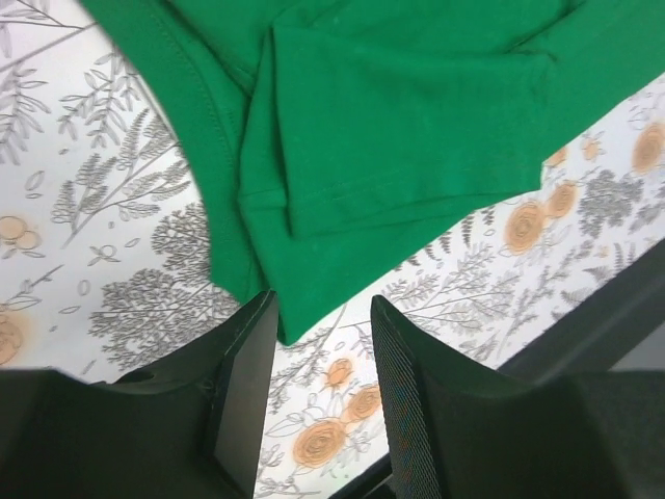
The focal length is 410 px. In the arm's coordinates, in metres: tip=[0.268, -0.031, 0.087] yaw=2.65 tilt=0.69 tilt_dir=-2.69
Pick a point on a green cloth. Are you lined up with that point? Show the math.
Green cloth: pixel (345, 127)
Spot straight below the gripper: (266, 251)
Error right in the picture ≈ 0.041 m
Error up in the picture ≈ 0.058 m
Picture right, in the arm's axes = (cos(yaw), sin(yaw)) = (cos(2.65), sin(2.65)) = (-0.882, 0.472)
Picture up, in the arm's axes = (-sin(yaw), cos(yaw)) = (-0.472, -0.882)
Move = error right * picture right + error up * picture up = 0.041 * (-0.882, 0.472) + 0.058 * (-0.472, -0.882) = (-0.064, -0.032) m
Target = tip + move = (0.268, -0.031) + (-0.064, -0.032) = (0.204, -0.063) m
Length of the move = sqrt((-0.064)^2 + (-0.032)^2) = 0.072 m
Lined up (within 0.02 m)? 0.072 >= 0.02, so no
